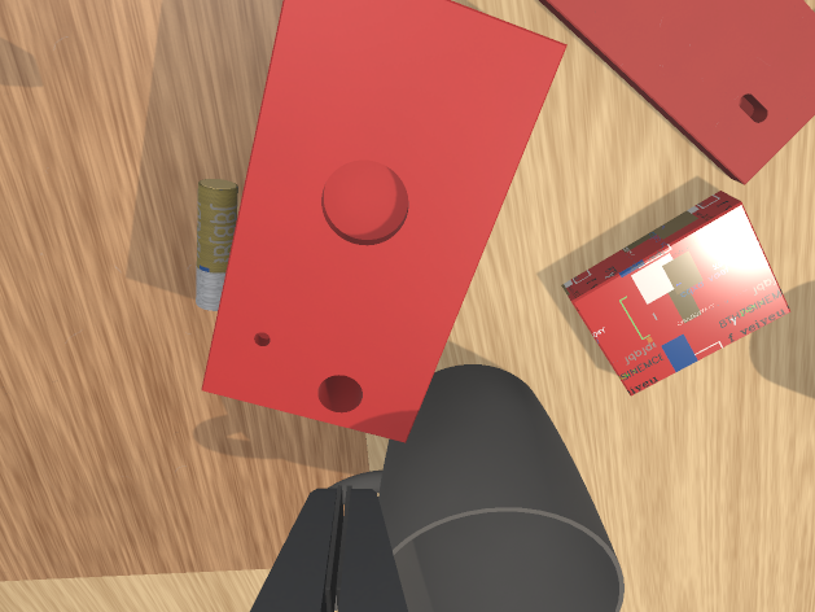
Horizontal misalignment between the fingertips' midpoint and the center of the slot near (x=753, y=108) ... 14.0 cm
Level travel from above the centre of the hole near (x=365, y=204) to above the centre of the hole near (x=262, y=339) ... 5.7 cm
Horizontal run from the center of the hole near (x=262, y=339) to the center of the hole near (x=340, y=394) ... 3.2 cm
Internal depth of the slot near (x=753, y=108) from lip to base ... 0.9 cm
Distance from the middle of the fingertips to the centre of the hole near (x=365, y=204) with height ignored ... 2.4 cm
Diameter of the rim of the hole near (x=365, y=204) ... 2.5 cm
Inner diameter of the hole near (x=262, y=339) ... 0.5 cm
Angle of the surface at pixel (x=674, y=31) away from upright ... 90 degrees
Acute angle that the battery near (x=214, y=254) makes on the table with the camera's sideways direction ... 80 degrees
